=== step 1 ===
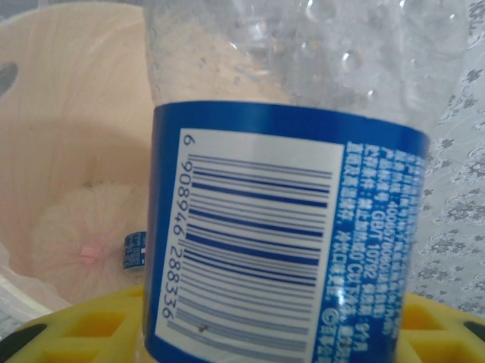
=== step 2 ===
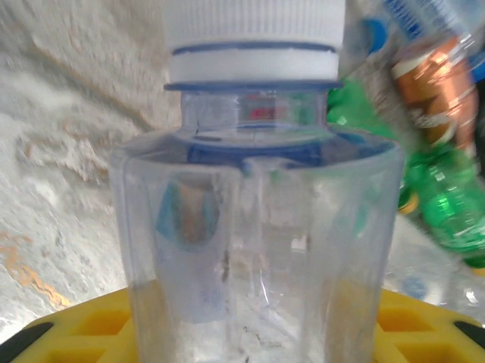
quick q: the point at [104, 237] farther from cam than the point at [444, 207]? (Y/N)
N
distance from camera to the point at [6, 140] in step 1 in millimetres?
242
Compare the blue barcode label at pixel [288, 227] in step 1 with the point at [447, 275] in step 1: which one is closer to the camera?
blue barcode label at pixel [288, 227] in step 1
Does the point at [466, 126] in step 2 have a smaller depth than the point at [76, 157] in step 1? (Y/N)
Y
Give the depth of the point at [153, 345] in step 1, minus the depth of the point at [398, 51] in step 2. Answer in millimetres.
-267
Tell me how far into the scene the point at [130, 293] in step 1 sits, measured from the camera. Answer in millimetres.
78
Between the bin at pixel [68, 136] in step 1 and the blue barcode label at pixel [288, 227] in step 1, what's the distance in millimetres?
350
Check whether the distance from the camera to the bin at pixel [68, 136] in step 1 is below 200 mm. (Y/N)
N
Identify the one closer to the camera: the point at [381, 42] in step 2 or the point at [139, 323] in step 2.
point at [139, 323] in step 2
